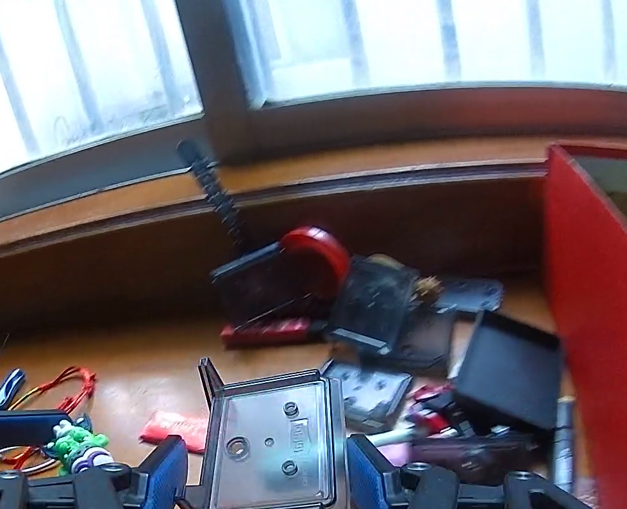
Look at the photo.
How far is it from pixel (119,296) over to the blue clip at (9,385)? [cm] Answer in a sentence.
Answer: The Euclidean distance from pixel (119,296) to the blue clip at (9,385) measures 13.4 centimetres.
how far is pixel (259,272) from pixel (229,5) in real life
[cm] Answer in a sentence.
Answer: The direct distance between pixel (229,5) and pixel (259,272) works out to 26.0 centimetres.
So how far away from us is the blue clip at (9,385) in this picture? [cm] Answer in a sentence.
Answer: The estimated depth of the blue clip at (9,385) from the camera is 34.3 centimetres.
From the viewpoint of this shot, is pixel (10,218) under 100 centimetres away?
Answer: yes
